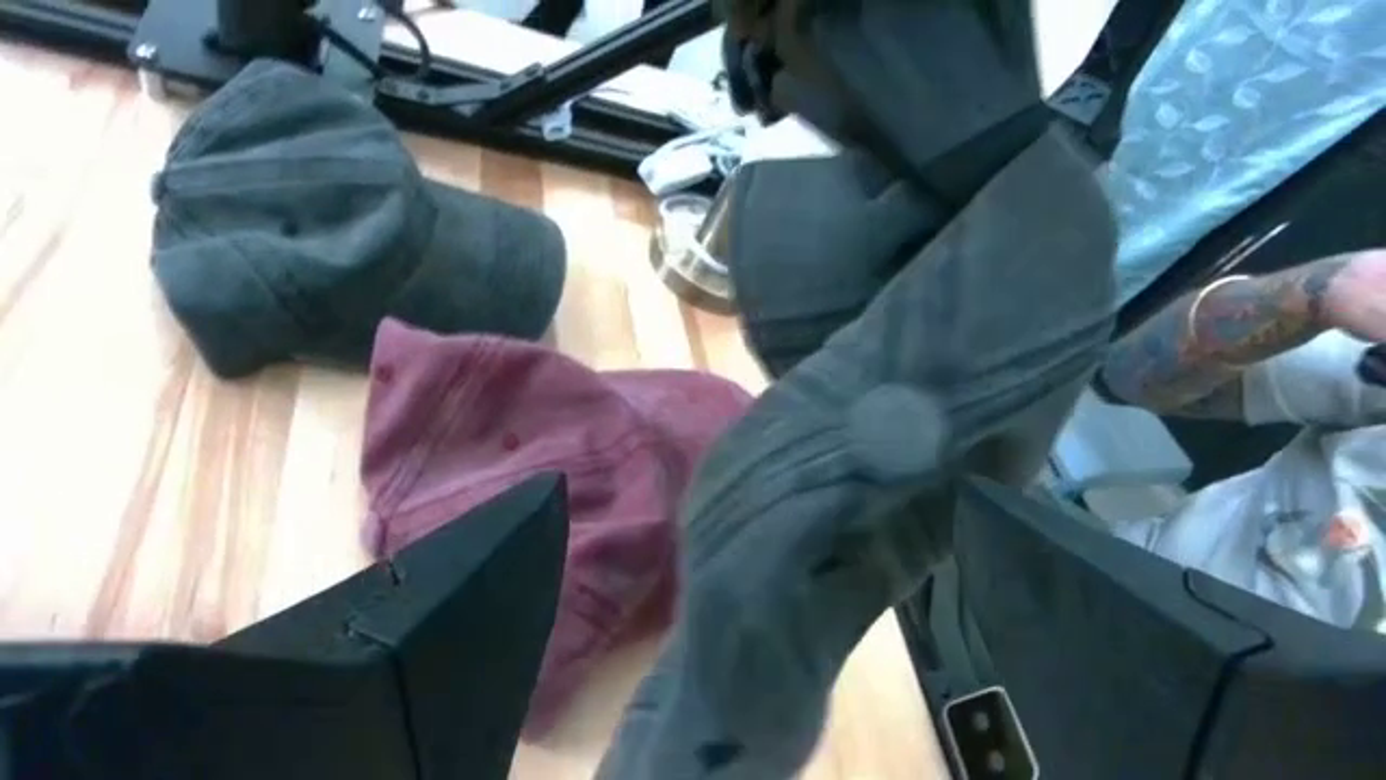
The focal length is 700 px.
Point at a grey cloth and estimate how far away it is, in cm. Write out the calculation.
Pixel: (932, 397)
Opposite edges: (760, 399), (944, 546)
Apparent size = √((944 − 760)² + (546 − 399)²) = 236 px
Physical size ≈ 4.5 cm
Distance = focal length × physical size ÷ apparent size = 700 × 4.5 ÷ 236 = 13.3 cm
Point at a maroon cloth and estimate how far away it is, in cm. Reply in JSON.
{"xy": [492, 412], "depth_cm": 32.4}
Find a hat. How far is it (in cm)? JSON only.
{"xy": [315, 241], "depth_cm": 34.6}
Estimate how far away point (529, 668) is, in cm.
8.9
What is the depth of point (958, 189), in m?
0.147
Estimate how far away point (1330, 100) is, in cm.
161.8
